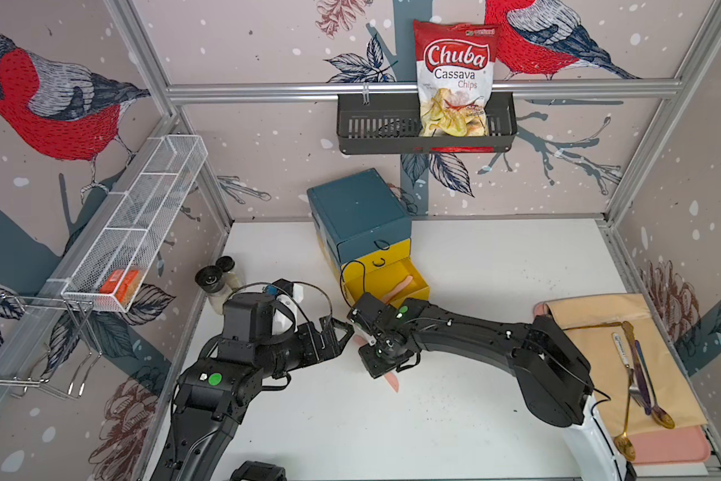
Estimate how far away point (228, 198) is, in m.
1.216
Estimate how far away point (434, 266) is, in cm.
111.3
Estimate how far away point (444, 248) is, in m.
1.155
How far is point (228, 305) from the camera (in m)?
0.536
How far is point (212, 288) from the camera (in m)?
0.938
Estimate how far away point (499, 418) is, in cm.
85.7
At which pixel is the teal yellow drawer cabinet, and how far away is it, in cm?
(362, 226), 90.7 cm
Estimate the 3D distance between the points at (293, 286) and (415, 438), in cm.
41.7
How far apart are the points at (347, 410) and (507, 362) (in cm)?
46.0
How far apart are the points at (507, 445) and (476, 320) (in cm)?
37.2
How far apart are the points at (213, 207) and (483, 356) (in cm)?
96.6
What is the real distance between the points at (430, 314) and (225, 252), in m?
0.763
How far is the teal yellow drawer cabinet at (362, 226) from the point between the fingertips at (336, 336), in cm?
27.5
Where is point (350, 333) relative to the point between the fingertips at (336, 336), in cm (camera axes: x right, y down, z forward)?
3.1, -1.2, -4.2
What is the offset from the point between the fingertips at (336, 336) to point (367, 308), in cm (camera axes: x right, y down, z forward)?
5.8, -5.1, -1.0
